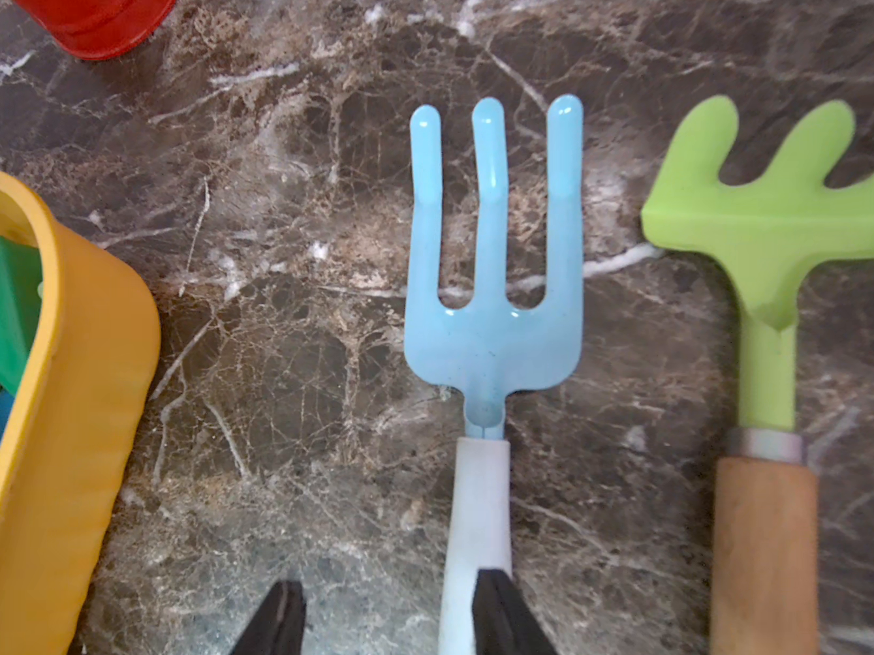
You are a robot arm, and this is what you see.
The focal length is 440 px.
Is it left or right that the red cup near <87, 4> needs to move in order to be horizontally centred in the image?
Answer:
Right
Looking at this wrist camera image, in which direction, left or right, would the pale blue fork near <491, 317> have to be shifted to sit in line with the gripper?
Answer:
Left
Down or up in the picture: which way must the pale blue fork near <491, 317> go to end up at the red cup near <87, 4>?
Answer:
Up
